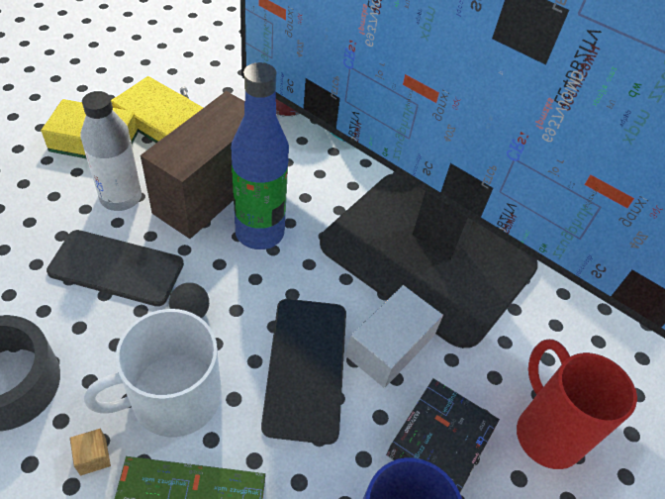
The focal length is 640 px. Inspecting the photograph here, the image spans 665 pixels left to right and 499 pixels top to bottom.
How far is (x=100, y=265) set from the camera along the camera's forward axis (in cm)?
70.9

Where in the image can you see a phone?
(116, 267)

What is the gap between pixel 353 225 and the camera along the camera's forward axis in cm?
77.6

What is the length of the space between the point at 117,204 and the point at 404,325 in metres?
0.372

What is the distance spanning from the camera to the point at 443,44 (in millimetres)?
571

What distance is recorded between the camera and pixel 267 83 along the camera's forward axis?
0.583 metres

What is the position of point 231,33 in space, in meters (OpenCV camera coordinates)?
(-0.161, -0.343, 1.008)

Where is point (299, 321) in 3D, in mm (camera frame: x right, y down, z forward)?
(-36, 77, 690)

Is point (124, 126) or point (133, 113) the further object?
point (133, 113)

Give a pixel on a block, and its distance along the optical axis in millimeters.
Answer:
(89, 451), 563 millimeters

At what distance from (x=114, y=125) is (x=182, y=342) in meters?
0.249

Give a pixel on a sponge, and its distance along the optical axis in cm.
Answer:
(155, 108), 84.4 cm

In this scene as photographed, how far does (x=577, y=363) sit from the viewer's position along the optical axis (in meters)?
0.588

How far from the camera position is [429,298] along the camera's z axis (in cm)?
72.2

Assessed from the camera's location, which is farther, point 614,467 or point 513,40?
point 614,467

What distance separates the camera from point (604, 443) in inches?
25.54

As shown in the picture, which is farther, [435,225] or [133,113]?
[133,113]

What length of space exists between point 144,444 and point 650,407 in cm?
51.0

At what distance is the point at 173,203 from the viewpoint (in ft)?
2.359

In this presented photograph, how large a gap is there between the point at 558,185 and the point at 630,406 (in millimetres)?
197
